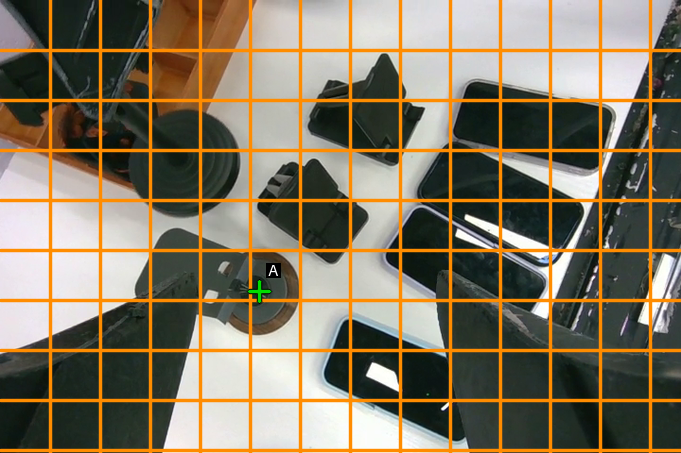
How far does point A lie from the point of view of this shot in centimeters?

44.2cm.

